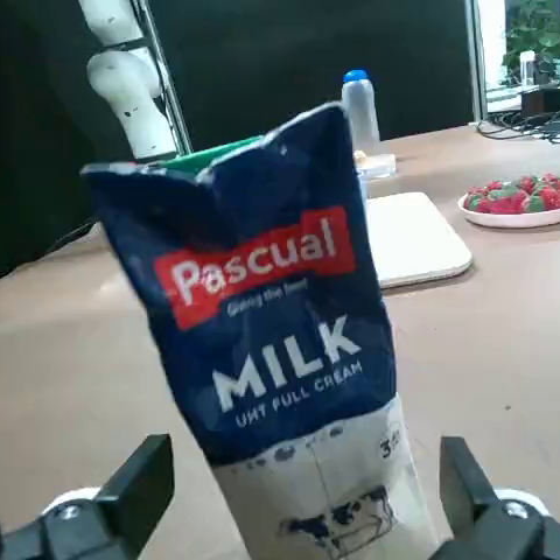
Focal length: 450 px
Robot, is the carton at x=281, y=349 under 30 millimeters from your finger tips?
=> No.
